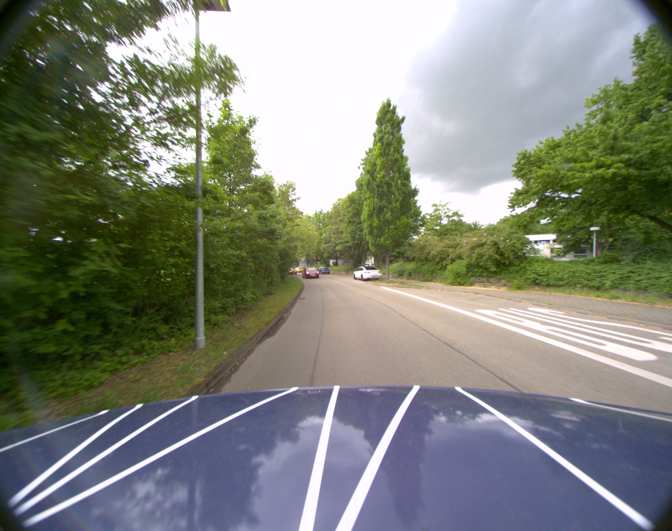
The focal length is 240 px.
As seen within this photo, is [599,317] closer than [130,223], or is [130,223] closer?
[130,223]

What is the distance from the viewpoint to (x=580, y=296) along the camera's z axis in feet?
30.1

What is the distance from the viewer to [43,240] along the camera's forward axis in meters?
2.12

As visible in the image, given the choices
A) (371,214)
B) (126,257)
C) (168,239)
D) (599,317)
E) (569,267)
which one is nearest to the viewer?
(126,257)

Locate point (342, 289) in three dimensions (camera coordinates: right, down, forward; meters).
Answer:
(0.38, 1.55, 17.42)

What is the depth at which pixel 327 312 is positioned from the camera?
28.9 ft

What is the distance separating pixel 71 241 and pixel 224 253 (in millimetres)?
3577

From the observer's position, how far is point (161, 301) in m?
4.79

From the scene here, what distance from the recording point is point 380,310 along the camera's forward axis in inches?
343

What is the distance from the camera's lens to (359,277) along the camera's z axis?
78.6 ft

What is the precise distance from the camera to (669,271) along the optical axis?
25.8 feet

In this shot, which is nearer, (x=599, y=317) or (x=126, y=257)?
(x=126, y=257)

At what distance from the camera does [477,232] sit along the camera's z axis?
13163 millimetres

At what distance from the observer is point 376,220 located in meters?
17.3

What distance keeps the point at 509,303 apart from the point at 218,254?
10.4 m

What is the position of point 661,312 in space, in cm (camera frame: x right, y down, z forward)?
(902, 123, 657)

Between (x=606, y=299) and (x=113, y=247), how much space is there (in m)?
13.8

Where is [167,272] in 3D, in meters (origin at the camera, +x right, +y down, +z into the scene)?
(-2.66, 0.07, 3.69)

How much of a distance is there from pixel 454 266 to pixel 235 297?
1332cm

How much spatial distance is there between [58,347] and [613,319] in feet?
34.7

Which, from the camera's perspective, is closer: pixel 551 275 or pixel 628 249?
pixel 628 249

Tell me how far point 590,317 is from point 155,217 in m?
9.99

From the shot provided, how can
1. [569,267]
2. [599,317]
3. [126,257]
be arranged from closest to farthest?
[126,257], [599,317], [569,267]
